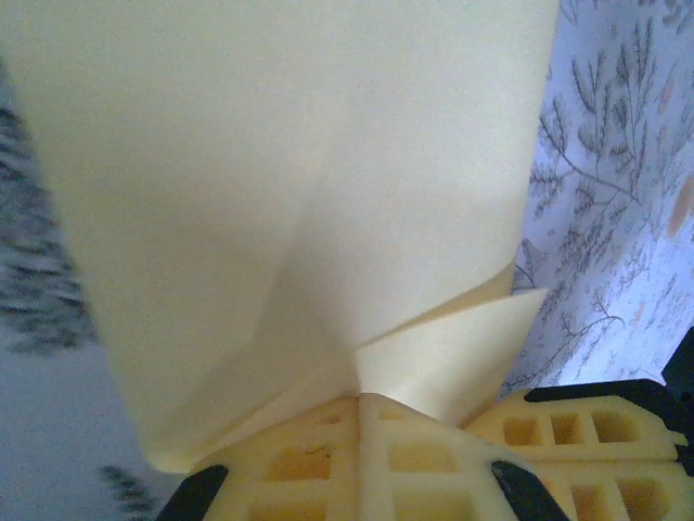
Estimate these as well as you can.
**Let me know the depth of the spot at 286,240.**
6.8 cm

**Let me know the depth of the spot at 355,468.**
6.2 cm

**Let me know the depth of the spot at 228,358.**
6.7 cm

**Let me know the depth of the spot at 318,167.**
6.8 cm

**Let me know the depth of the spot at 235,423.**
7.3 cm

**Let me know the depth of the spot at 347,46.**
6.5 cm

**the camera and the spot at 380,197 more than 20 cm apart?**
No

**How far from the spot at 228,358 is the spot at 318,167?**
3.4 cm

